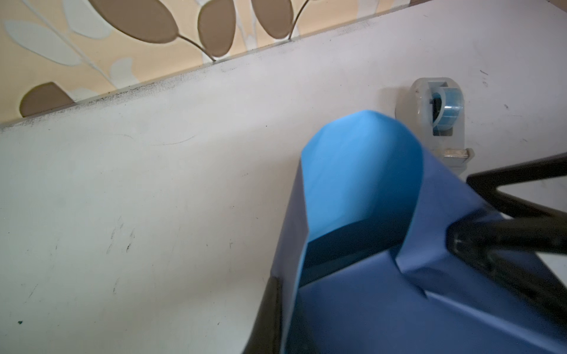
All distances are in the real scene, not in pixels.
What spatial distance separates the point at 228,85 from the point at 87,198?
26.5cm

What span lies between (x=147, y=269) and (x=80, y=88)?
36.2 centimetres

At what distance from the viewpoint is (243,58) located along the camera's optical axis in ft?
1.225

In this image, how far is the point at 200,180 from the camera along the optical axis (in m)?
0.274

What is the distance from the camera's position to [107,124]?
34.2 cm

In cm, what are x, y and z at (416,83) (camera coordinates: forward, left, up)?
(25.2, -17.0, 11.0)

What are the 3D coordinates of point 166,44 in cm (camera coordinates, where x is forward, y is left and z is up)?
(35.6, 20.8, 22.1)

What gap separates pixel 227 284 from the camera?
0.712 feet

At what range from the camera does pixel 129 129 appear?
33.0 centimetres

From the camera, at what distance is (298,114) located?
1.004 feet

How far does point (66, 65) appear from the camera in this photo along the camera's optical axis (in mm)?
334

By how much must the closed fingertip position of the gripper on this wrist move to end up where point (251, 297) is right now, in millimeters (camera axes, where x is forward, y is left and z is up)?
(114, 34, -70)

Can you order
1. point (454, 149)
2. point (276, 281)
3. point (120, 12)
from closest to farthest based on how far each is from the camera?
1. point (276, 281)
2. point (454, 149)
3. point (120, 12)

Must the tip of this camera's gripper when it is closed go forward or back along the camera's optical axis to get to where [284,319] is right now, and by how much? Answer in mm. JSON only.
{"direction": "back", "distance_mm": 27}

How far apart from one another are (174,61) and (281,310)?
0.449m

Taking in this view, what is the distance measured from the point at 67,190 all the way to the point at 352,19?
0.582 metres

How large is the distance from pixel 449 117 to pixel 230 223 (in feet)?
0.915

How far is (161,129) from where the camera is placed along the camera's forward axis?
322mm

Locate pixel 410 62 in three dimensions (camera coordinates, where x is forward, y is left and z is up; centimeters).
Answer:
(33.2, -21.4, 17.8)

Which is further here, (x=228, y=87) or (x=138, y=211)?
(x=228, y=87)

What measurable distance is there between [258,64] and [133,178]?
0.889 ft

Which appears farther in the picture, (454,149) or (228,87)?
(228,87)

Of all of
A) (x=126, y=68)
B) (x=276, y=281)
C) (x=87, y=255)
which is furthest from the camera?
(x=126, y=68)

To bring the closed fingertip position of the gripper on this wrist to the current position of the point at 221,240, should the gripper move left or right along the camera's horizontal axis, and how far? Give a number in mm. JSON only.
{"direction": "left", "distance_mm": 74}

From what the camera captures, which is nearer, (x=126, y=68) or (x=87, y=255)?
(x=87, y=255)

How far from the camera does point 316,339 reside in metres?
0.122

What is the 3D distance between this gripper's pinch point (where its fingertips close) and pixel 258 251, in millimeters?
138
